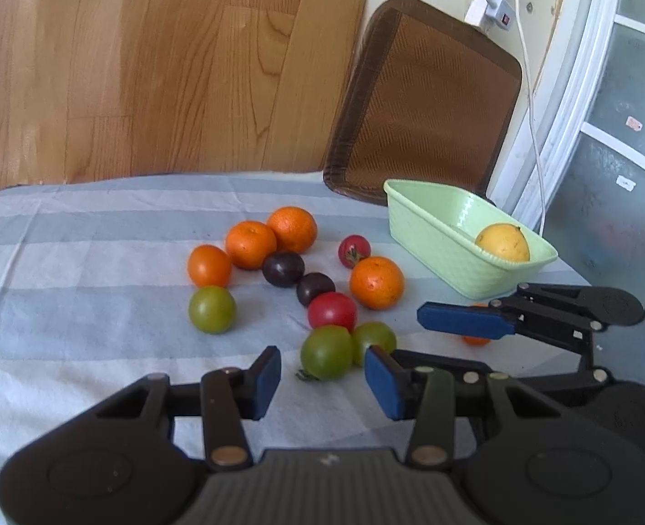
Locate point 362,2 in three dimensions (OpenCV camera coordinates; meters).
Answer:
(0.051, -0.349, 0.353)

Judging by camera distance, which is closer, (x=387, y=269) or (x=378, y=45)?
(x=387, y=269)

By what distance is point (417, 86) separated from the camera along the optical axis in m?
0.450

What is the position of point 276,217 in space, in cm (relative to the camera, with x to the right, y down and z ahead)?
(-3.6, -3.6, 26.5)

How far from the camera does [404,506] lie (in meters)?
0.043

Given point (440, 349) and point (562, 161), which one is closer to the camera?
point (440, 349)

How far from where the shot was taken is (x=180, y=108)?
1.173 ft

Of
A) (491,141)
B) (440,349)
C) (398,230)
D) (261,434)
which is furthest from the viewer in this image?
(491,141)

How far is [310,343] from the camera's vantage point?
0.565 ft

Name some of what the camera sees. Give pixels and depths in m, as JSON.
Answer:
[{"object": "pale green basket", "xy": [430, 235], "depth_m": 0.305}, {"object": "yellow lemon", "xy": [503, 242], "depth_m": 0.307}]

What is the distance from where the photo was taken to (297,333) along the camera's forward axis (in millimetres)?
208

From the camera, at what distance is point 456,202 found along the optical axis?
42.9cm

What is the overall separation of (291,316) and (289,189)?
247 mm

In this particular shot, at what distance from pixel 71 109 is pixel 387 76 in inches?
16.41

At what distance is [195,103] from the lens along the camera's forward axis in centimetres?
36.4

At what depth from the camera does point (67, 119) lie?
29.3 centimetres

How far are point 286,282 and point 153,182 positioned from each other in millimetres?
246

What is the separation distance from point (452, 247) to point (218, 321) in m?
0.205
